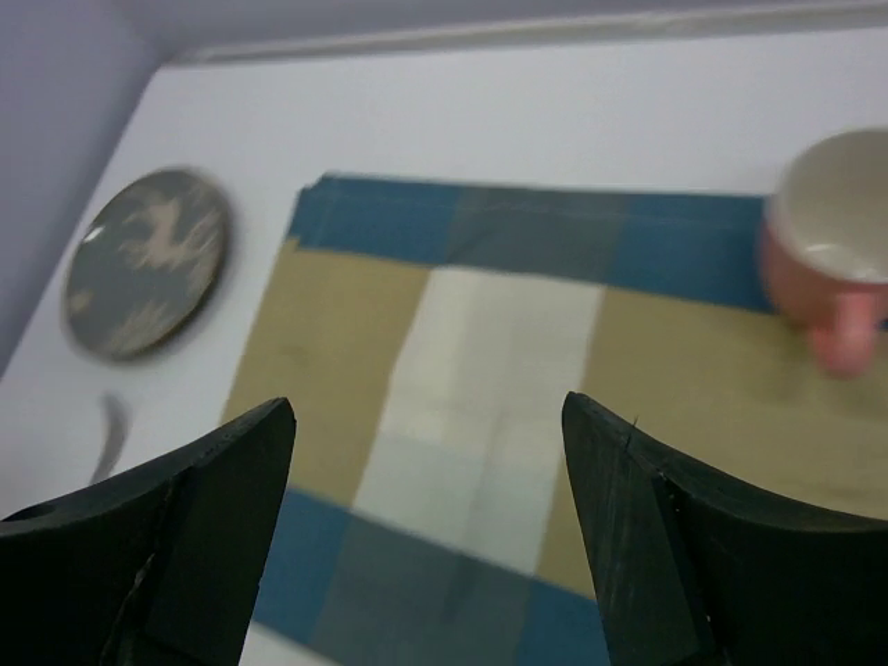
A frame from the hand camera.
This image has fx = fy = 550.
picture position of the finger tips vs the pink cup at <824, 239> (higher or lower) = lower
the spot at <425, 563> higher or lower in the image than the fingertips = lower
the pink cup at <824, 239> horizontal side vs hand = right
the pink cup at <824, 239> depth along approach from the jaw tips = 18.1 centimetres
